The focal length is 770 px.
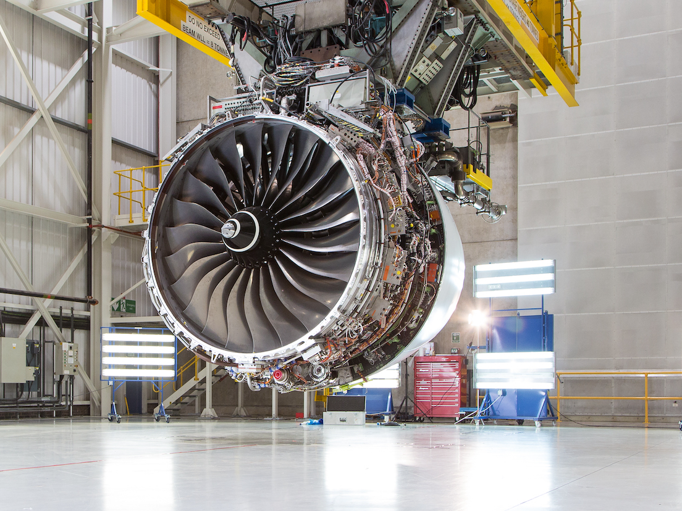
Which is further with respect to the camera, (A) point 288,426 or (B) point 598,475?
(A) point 288,426

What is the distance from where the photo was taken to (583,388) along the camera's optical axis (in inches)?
718

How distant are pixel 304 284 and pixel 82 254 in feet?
54.2

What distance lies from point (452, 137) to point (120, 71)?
10.4m

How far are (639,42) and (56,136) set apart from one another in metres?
14.9

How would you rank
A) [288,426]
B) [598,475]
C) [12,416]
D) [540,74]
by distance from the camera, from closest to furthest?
[598,475] < [540,74] < [288,426] < [12,416]

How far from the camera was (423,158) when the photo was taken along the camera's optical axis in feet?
27.8

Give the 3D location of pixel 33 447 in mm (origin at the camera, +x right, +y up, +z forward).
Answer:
(-3597, -2245, 8956)

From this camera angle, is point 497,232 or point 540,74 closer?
point 540,74

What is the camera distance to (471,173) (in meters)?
8.98

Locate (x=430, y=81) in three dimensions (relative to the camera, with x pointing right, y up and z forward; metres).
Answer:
(0.98, 1.93, 8.57)

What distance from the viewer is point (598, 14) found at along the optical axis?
61.0ft

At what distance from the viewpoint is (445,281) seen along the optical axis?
6831 millimetres

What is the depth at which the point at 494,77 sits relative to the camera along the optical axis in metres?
11.4

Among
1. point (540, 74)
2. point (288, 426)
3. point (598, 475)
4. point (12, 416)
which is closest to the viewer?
point (598, 475)

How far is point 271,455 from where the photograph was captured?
7.96 m

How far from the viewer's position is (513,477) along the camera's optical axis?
229 inches

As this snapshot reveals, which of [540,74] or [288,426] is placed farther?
[288,426]

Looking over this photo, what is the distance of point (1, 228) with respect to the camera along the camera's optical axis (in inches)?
760

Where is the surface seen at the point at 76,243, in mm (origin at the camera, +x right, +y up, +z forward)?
(-7508, 342, 21733)

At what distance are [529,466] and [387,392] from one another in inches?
482

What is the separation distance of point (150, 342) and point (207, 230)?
1447cm

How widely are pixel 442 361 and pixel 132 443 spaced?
1006 cm
